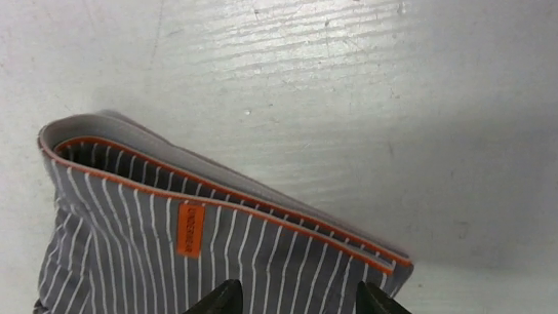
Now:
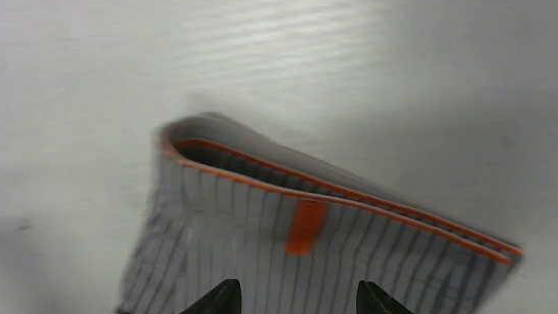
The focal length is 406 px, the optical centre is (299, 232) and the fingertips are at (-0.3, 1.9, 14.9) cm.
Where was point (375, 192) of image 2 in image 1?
[261, 194]
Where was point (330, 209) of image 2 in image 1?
[208, 212]
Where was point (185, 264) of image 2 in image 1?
[89, 260]
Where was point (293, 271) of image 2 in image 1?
[185, 271]
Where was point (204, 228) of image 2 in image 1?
[99, 226]
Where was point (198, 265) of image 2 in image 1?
[101, 262]
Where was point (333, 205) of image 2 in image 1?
[212, 208]
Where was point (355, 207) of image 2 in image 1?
[234, 210]
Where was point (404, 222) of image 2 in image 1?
[284, 226]
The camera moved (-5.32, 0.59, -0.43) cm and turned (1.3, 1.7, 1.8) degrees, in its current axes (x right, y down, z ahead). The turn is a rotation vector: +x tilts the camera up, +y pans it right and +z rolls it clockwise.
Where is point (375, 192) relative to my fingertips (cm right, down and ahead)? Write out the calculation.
In image 1: (261, 194)
Lens distortion: small
Without the rotation = (261, 194) rotated by (-1.3, -1.7, -1.8) degrees = (248, 205)
Parallax in x = 248 - 375 = -127 px
Pixels from centre = 248 - 299 = -51 px
Depth = (focal length · move right - pixels from centre · move ahead) / parallax = (406 · (-5.32) - (-51) · (-0.43)) / (-127) = (-2159.92 - 21.93) / (-127) = -2181.85 / (-127) = 17.2 cm
Right of the camera = (x - centre x) · depth / focal length = (375 - 299) · 17.2 / 406 = 3.2 cm
Down from the camera = (y - centre y) · depth / focal length = (192 - 232) · 17.2 / 406 = -1.7 cm
Offset = (right, down, depth) - fingertips = (3.2, -1.7, 17.2) - (-0.3, 1.9, 14.9) = (3.5, -3.6, 2.3) cm
Would closing now pinch that exact spot? no
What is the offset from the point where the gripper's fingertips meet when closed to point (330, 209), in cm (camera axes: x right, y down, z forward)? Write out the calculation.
In image 1: (208, 212)
Lens distortion: small
Without the rotation = (208, 212) rotated by (-1.3, -1.7, -1.8) degrees = (195, 224)
Parallax in x = 195 - 330 = -135 px
Pixels from centre = 195 - 299 = -104 px
Depth = (focal length · move right - pixels from centre · move ahead) / parallax = (406 · (-5.32) - (-104) · (-0.43)) / (-135) = (-2159.92 - 44.72) / (-135) = -2204.64 / (-135) = 16.3 cm
Right of the camera = (x - centre x) · depth / focal length = (330 - 299) · 16.3 / 406 = 1.2 cm
Down from the camera = (y - centre y) · depth / focal length = (209 - 232) · 16.3 / 406 = -0.9 cm
Offset = (right, down, depth) - fingertips = (1.2, -0.9, 16.3) - (-0.3, 1.9, 14.9) = (1.5, -2.8, 1.4) cm
Would closing now pinch that exact spot? no
